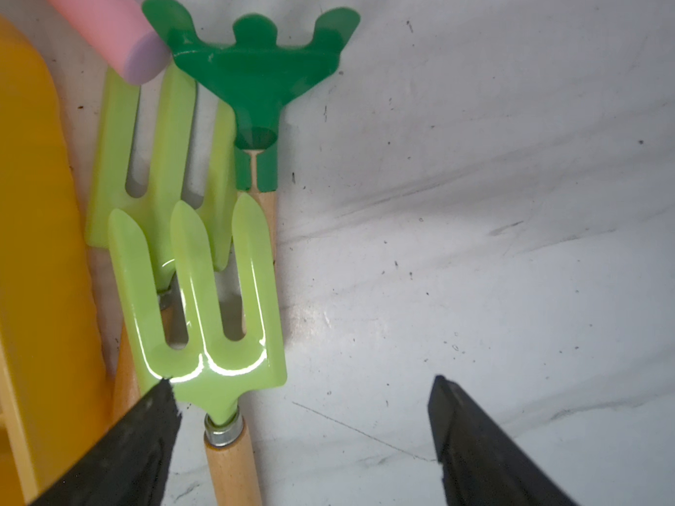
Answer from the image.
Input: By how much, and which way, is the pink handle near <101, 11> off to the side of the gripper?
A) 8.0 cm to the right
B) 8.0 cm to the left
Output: B
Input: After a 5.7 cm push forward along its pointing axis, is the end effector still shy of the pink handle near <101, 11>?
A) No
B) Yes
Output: B
